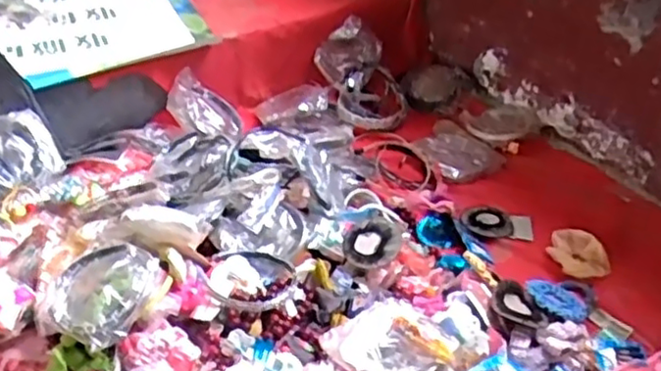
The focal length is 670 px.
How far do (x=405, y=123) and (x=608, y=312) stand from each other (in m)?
0.638

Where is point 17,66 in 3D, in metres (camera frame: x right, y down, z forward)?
(-0.626, -0.239, 1.361)

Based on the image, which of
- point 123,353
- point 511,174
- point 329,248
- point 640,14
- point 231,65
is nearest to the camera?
point 123,353

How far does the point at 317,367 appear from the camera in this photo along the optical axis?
2.947 feet

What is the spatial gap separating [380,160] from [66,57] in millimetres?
682

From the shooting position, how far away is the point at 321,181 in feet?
3.712

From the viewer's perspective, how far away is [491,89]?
1.627m

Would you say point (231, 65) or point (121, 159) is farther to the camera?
point (231, 65)

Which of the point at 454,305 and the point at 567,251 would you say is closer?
the point at 454,305

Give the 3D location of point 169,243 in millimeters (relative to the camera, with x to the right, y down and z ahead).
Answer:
(-242, 87, 1018)

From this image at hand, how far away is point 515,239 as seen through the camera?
1236mm

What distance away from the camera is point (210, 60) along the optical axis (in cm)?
149.4

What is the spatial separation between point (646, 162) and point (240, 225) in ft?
2.603

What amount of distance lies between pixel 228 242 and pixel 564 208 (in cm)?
63.4

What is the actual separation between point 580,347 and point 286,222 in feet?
1.617

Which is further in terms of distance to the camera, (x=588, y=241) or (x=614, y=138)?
(x=614, y=138)

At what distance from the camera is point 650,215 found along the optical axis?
4.196 feet

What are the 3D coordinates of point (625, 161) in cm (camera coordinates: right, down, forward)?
(58.8, -4.9, 133.0)

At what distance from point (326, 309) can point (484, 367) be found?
0.250 metres

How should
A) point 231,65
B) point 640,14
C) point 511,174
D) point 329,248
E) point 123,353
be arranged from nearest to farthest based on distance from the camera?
point 123,353
point 329,248
point 640,14
point 511,174
point 231,65

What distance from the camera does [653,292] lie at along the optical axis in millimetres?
1129

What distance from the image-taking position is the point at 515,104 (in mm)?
1583

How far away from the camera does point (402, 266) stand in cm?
105.0
